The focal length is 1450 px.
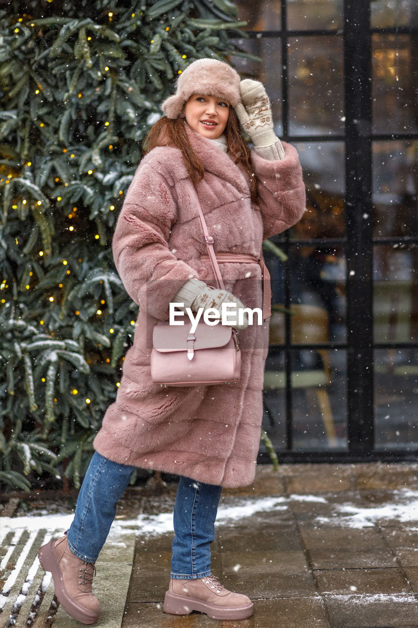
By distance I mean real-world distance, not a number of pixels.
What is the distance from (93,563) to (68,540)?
0.12 m

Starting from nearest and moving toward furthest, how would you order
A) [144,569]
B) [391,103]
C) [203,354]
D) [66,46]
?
[203,354] < [144,569] < [66,46] < [391,103]

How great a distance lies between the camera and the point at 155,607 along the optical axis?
546 cm

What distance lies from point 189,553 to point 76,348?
2205 millimetres

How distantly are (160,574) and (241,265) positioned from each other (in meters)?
1.60

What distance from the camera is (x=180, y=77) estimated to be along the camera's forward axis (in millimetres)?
5238

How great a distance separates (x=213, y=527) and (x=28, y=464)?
212cm

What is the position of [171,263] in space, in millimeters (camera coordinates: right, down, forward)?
(-122, -164, 4742)

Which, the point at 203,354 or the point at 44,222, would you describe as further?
the point at 44,222

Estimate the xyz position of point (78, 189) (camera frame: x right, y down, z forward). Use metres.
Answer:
(-0.65, -0.62, 7.25)

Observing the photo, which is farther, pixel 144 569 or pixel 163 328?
pixel 144 569

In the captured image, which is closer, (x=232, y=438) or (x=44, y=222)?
(x=232, y=438)

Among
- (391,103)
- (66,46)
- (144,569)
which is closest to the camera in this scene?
(144,569)

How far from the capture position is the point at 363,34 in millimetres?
8437

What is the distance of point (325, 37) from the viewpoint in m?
8.48

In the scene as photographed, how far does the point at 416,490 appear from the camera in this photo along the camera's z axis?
7.93 m

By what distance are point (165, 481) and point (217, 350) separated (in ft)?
11.9

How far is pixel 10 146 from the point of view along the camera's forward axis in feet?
25.1

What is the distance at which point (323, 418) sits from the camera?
29.2 feet

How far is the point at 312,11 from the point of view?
8461 mm

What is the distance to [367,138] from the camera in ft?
28.2

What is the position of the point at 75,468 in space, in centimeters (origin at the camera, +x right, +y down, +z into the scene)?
(-69, 80, 746)

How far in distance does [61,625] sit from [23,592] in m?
0.53
